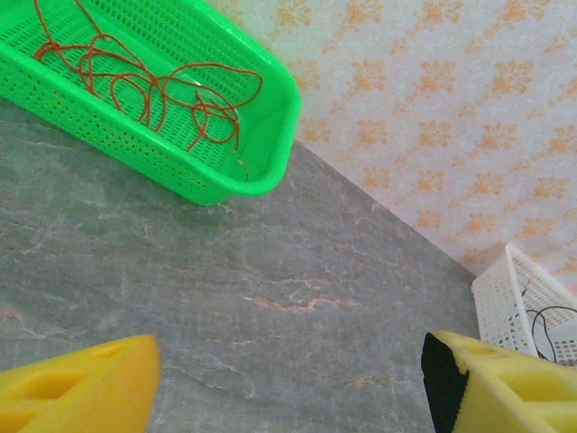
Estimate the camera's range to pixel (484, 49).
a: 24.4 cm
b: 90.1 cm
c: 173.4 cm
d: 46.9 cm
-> d
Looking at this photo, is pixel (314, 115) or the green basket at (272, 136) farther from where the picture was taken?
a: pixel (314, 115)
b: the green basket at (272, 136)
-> a
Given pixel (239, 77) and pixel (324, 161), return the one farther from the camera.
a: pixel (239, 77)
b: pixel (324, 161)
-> b
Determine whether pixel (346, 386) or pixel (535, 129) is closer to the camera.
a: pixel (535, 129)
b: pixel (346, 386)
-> b
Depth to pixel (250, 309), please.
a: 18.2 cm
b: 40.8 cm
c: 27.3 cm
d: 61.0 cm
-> b
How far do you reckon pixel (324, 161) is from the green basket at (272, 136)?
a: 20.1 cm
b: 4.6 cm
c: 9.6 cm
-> a
